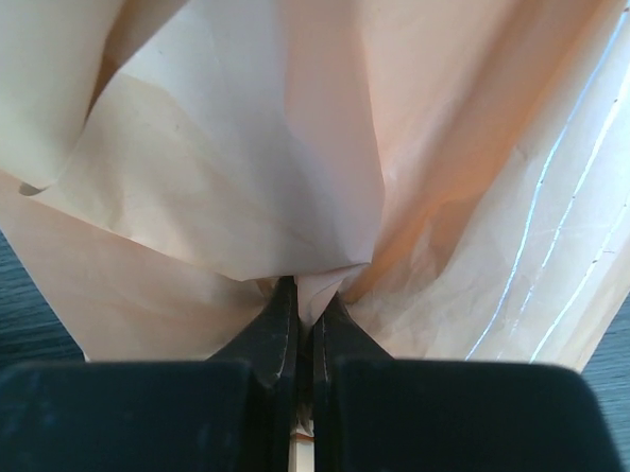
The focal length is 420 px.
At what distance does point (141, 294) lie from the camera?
0.15 metres

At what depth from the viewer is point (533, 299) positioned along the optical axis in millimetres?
148

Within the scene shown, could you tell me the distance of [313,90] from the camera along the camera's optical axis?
4.47 inches

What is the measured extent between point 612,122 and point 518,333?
0.08m

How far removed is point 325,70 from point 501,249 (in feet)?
0.26

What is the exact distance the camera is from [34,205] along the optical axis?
14.2cm

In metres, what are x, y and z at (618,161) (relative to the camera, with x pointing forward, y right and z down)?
(0.131, 0.096, -0.024)

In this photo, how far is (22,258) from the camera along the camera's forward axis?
5.65 inches

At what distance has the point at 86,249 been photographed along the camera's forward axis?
0.490ft

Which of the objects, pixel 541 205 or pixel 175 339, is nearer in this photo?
pixel 541 205

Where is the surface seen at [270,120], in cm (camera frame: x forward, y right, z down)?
(11.6, -1.2, -3.2)

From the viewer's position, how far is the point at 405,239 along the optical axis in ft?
0.45

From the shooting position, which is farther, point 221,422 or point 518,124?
point 518,124

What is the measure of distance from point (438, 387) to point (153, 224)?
0.415 ft

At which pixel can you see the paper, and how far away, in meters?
(239, 178), 0.127 meters

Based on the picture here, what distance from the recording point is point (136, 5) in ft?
0.37

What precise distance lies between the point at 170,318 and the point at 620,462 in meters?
0.15

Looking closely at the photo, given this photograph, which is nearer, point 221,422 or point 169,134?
point 221,422
